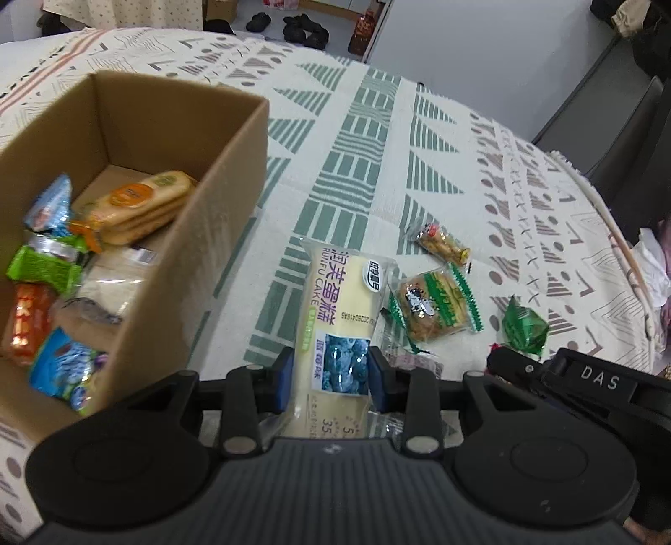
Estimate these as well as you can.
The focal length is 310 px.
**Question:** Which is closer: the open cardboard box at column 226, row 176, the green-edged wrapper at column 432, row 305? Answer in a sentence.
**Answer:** Comparing how far the open cardboard box at column 226, row 176 and the green-edged wrapper at column 432, row 305 are from the camera, the nearer is the open cardboard box.

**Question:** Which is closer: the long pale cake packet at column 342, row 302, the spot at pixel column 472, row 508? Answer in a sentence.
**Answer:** Comparing how far the long pale cake packet at column 342, row 302 and the spot at pixel column 472, row 508 are from the camera, the nearer is the spot at pixel column 472, row 508.

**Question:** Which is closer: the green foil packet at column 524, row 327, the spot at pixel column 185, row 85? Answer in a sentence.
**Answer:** Comparing how far the green foil packet at column 524, row 327 and the spot at pixel column 185, row 85 are from the camera, the nearer is the spot at pixel column 185, row 85.

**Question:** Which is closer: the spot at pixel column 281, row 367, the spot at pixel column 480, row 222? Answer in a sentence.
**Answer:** Comparing how far the spot at pixel column 281, row 367 and the spot at pixel column 480, row 222 are from the camera, the nearer is the spot at pixel column 281, row 367.

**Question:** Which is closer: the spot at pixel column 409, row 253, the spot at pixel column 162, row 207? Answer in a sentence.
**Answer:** Comparing how far the spot at pixel column 409, row 253 and the spot at pixel column 162, row 207 are from the camera, the nearer is the spot at pixel column 162, row 207.

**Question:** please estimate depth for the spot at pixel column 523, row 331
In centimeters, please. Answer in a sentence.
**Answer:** The spot at pixel column 523, row 331 has a depth from the camera of 22.1 cm.

